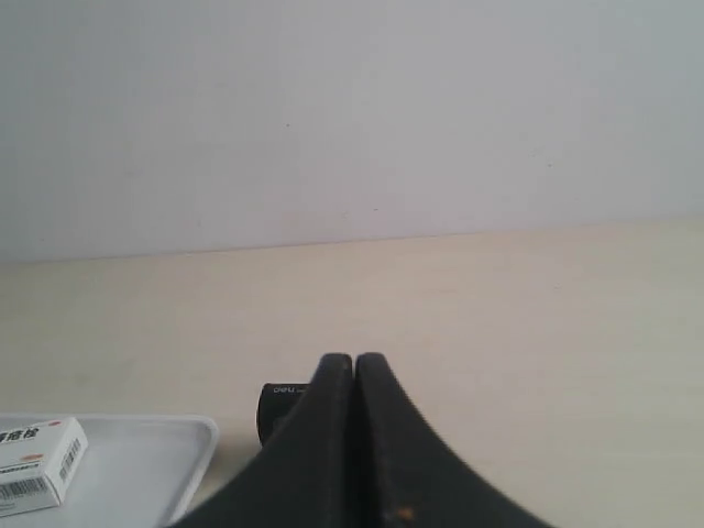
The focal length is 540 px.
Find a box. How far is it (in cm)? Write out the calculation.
Position in the image: (39, 461)
Opposite edges: (44, 419), (44, 508)
Span in pixels = 508 − 419 = 89 px
Actual span ≈ 6.3 cm
Depth = focal length × actual span / span in pixels = 540 × 6.3 / 89 = 38.2 cm
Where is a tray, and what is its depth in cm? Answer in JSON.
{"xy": [165, 457], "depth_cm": 40.5}
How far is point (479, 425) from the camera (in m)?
0.392
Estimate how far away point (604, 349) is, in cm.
44.4
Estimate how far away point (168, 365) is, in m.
0.518
